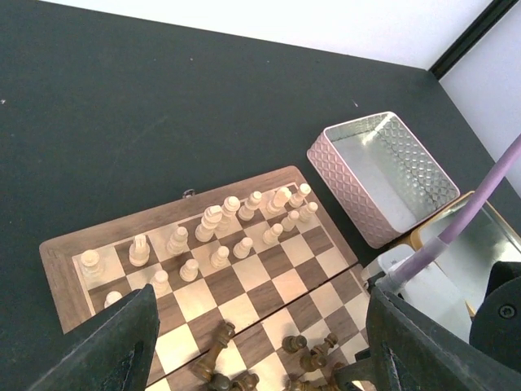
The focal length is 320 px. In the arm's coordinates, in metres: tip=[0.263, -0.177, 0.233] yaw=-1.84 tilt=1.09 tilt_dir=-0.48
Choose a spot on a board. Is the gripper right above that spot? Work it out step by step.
Board: at (247, 291)
Where the gripper would land: (170, 373)
Gap right in the image: about 0.061 m
Gap up in the image: about 0.073 m
Image right, in the arm's axes = (cos(yaw), sin(yaw)) = (cos(-1.84), sin(-1.84)) = (-0.266, -0.964)
Image up, in the arm's axes = (-sin(yaw), cos(yaw)) = (0.964, -0.266)
Move = gap right * image right + gap up * image up = 0.061 * (-0.266, -0.964) + 0.073 * (0.964, -0.266) = (0.054, -0.078) m
Goal = tip + move = (0.263, -0.177) + (0.054, -0.078) = (0.317, -0.255) m
Distance to move = sqrt(0.054^2 + (-0.078)^2) = 0.095 m
Lined up (within 0.02 m)? 0.095 >= 0.02, so no
